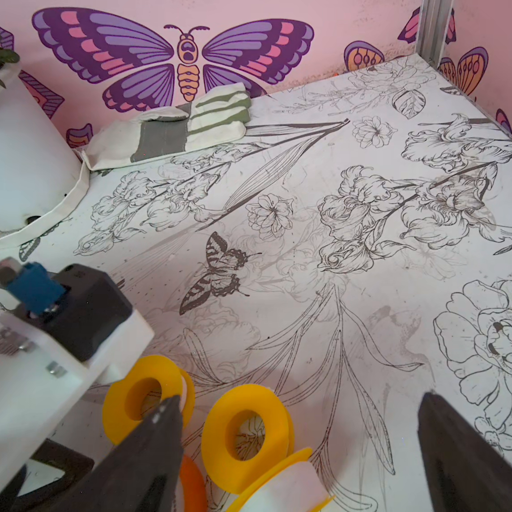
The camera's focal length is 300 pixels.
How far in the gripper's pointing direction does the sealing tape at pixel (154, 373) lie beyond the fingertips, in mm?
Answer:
99 millimetres
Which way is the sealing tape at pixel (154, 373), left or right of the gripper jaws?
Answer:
left
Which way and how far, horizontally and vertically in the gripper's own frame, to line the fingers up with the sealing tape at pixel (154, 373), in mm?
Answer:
112 millimetres left; 96 millimetres down
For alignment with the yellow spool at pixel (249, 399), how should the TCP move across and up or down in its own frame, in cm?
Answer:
3.6 centimetres left; 9.7 centimetres down
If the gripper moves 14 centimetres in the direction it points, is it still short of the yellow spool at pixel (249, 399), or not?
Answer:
no
